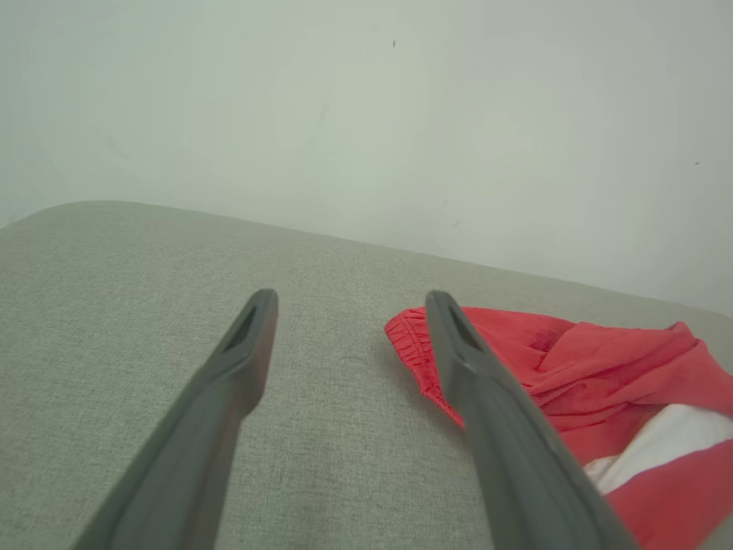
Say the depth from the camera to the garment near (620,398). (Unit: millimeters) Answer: I'd say 243 mm.
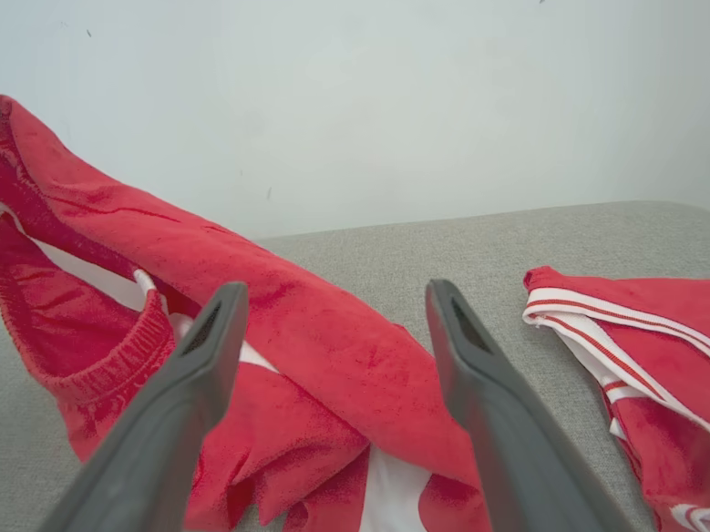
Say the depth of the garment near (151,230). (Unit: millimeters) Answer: I'd say 222 mm.
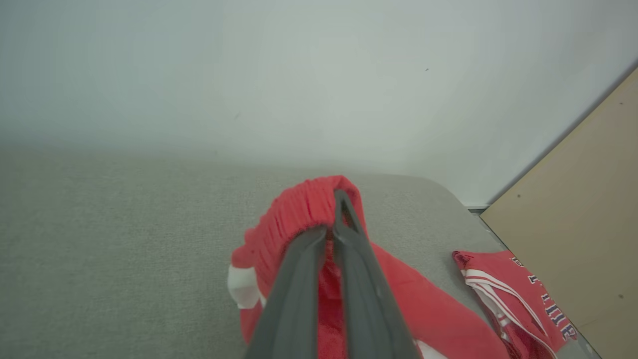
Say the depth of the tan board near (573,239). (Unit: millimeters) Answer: I'd say 851 mm.
